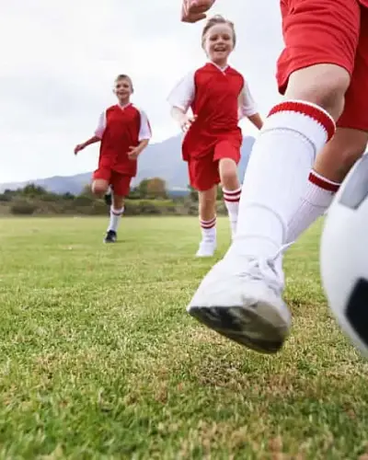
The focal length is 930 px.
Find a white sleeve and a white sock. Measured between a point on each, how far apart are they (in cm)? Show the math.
White sleeve: at (183, 93), depth: about 416.9 cm
White sock: at (279, 175), depth: about 142.4 cm
Offset in the image plane: about 54.7 cm
Depth offset = 416.9 - 142.4 = 274.5 cm
Total distance = sqrt(offset in the image plane^2 + depth offset^2) = sqrt(54.7^2 + 274.5^2) = 279.9 cm
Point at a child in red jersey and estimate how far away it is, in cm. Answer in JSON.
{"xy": [214, 128], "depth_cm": 418.5}
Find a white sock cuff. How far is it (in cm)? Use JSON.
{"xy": [302, 121], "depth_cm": 145.1}
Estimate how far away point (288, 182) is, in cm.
142.6
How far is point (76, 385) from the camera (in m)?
1.378
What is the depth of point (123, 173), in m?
5.977
